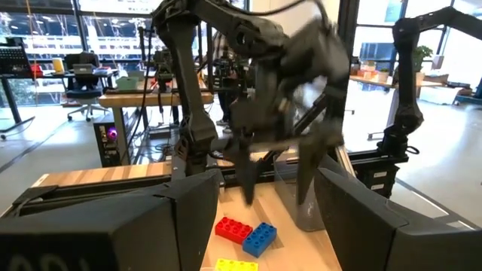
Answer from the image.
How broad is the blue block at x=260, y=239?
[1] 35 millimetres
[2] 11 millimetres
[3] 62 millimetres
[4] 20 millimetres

1

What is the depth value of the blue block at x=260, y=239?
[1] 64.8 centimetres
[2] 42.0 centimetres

2

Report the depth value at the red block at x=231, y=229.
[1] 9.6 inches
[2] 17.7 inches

2

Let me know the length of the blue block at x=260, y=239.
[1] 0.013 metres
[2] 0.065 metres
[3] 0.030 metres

2

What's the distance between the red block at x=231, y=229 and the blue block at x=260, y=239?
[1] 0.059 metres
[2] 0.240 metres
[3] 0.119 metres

1

